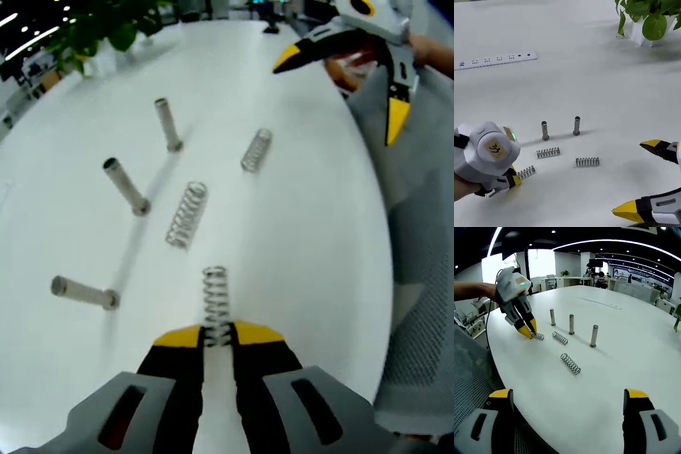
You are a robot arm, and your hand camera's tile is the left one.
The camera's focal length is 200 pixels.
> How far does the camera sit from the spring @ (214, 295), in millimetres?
The depth is 129mm.
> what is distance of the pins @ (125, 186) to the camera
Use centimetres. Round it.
13cm, roughly.
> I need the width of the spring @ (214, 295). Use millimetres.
About 17mm across.
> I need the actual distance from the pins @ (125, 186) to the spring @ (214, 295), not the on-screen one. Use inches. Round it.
They're about 4in apart.
